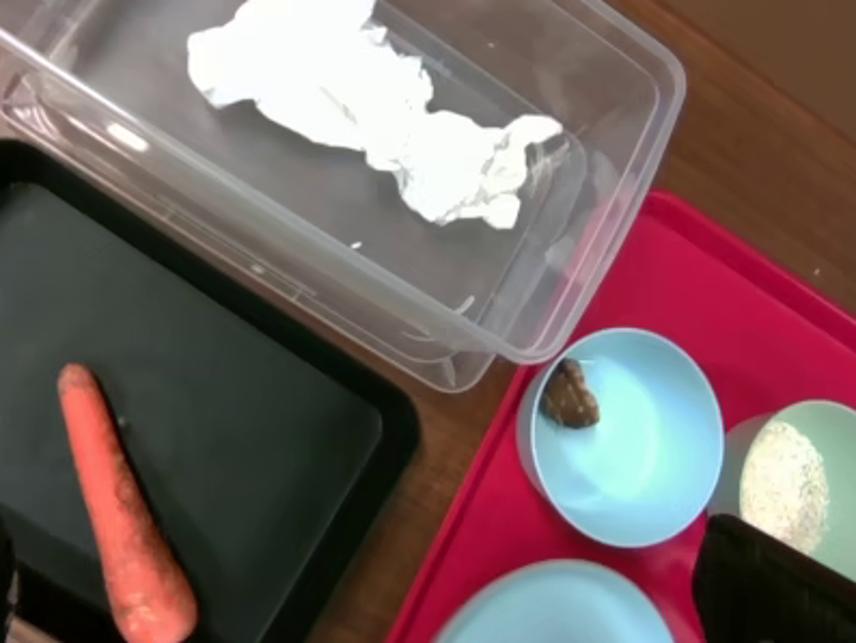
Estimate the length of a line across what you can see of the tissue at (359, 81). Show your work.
True span ≈ 19.3 cm
Edge pixels: (236, 16), (529, 172)
Span in pixels = sqrt((529 - 236)^2 + (172 - 16)^2) = 332 px
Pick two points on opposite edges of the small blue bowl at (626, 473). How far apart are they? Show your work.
True span ≈ 11.8 cm
Edge pixels: (555, 508), (698, 364)
Span in pixels = sqrt((698 - 555)^2 + (508 - 364)^2) = 203 px
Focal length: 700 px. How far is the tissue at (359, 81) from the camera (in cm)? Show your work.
Distance from the camera = focal length * true span / span in pixels = 700 * 19.3 / 332 = 40.7 cm
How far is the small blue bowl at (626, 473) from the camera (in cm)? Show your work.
Distance from the camera = focal length * true span / span in pixels = 700 * 11.8 / 203 = 40.7 cm
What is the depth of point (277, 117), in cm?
39.5
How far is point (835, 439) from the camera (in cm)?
44.4
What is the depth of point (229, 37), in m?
0.391
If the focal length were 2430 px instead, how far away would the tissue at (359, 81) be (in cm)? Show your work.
Distance from the camera = focal length * true span / span in pixels = 2430 * 19.3 / 332 = 141.3 cm
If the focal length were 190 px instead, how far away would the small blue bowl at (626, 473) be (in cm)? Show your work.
Distance from the camera = focal length * true span / span in pixels = 190 * 11.8 / 203 = 11.0 cm
